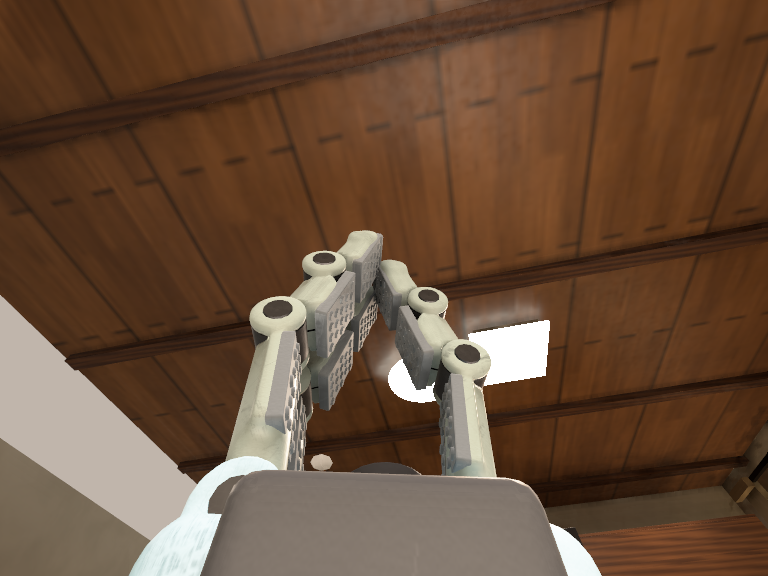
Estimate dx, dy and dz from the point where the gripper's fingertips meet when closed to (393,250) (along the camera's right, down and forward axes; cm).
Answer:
(5.9, -21.7, 182.0)

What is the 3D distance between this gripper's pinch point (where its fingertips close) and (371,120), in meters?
1.638

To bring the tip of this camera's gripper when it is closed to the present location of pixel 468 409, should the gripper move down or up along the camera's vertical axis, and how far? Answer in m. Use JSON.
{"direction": "down", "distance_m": 0.032}

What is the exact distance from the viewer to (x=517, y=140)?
1.652 metres

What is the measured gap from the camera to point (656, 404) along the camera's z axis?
2.854 m

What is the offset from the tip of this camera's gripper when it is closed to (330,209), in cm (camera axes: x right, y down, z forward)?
(-28.4, -42.1, 167.1)

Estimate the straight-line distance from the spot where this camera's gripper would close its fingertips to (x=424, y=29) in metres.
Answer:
1.587

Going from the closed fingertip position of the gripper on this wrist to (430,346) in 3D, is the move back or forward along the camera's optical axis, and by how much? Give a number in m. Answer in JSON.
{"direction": "back", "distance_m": 0.041}

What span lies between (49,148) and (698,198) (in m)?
3.324

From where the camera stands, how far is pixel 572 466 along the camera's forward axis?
3371 millimetres

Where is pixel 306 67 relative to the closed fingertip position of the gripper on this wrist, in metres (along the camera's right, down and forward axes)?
(-0.318, -0.914, 1.256)

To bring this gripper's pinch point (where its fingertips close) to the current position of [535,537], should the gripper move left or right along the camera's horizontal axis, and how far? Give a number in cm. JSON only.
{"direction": "right", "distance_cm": 1.7}

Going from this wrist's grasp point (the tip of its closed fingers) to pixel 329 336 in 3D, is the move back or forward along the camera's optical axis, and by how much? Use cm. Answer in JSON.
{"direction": "back", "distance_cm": 4.6}

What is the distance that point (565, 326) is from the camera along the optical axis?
2335mm

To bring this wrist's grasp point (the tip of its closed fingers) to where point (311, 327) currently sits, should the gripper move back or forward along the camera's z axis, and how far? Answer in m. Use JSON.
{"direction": "back", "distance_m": 0.046}

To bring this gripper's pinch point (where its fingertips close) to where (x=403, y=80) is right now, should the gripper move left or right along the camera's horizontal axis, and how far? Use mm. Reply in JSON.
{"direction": "right", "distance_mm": 90}

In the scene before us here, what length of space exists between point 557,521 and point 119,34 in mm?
5249

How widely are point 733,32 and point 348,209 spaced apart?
1.846 meters

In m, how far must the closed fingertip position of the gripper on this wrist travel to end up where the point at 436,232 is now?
1.818

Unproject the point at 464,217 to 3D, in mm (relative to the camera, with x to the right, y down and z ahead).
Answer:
(445, -389, 1866)
